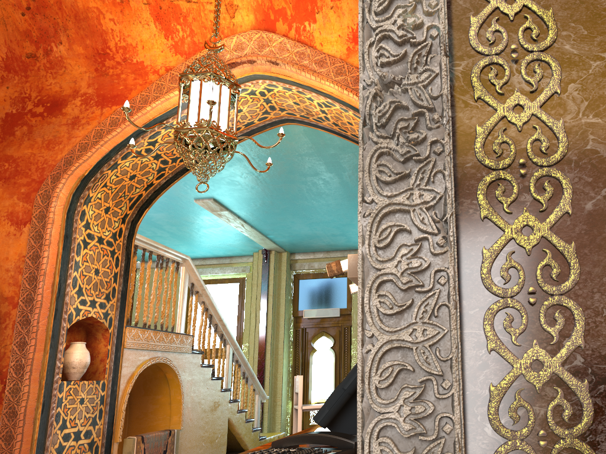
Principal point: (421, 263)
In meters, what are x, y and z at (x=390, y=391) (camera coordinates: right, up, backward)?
(-0.07, -0.29, -1.15)

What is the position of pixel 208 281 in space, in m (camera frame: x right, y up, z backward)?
(-5.56, -0.48, -12.99)

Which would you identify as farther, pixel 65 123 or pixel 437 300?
pixel 65 123

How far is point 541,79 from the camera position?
1.40 metres

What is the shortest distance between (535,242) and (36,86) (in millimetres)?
6149

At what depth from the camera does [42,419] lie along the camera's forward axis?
4.62 m

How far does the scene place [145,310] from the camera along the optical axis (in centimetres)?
640

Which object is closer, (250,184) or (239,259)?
(250,184)

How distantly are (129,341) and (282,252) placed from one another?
6.71 metres

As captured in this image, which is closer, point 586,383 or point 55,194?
point 586,383

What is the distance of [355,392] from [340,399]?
10cm

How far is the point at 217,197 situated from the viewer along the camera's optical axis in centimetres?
875

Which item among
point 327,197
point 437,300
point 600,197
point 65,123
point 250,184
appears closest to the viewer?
point 437,300

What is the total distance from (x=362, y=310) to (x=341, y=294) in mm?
11708

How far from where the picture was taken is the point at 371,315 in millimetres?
1185

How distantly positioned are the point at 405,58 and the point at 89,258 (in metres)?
5.28

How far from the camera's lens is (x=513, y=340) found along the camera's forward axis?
1240 millimetres

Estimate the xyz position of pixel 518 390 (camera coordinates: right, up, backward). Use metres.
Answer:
(0.23, -0.31, -1.21)

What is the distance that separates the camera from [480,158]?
1351mm

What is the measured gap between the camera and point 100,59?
5.18 metres

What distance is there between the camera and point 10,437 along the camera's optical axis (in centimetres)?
448

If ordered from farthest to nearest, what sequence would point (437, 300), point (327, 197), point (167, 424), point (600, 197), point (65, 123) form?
1. point (327, 197)
2. point (167, 424)
3. point (65, 123)
4. point (600, 197)
5. point (437, 300)

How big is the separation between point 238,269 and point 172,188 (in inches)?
188
